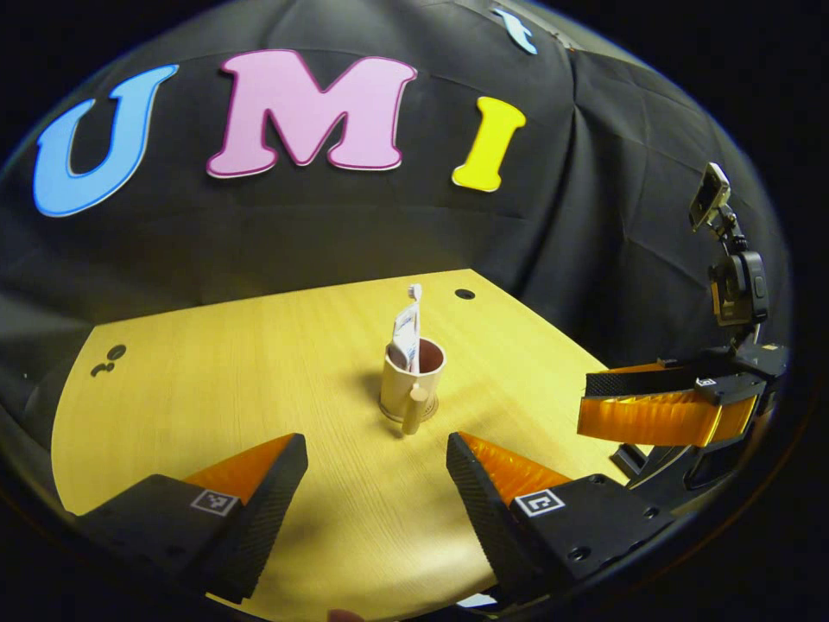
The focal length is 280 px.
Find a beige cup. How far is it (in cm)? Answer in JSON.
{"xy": [408, 390], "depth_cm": 32.4}
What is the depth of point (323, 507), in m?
0.24
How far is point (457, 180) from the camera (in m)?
0.54
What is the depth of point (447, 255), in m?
0.69
